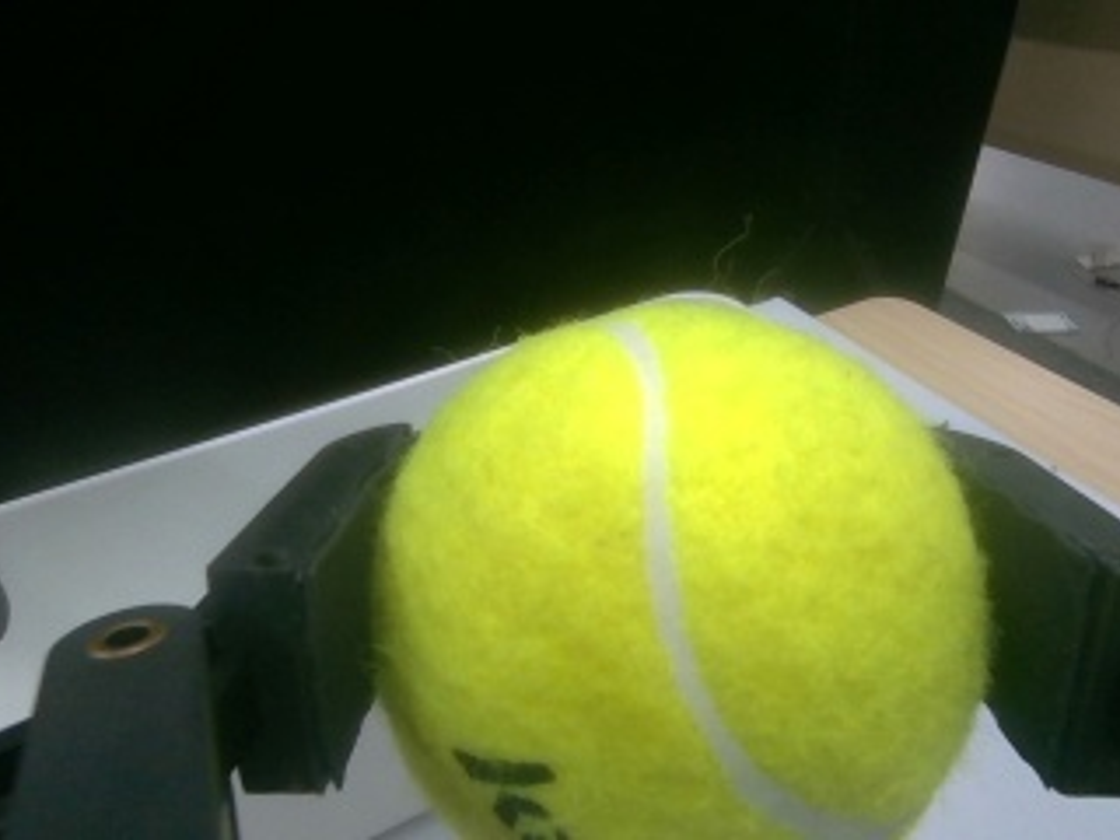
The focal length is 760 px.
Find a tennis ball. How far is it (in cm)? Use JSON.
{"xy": [680, 603], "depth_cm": 6.1}
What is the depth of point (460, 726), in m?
0.070
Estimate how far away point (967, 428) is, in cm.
37.9
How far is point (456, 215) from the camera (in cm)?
97.6
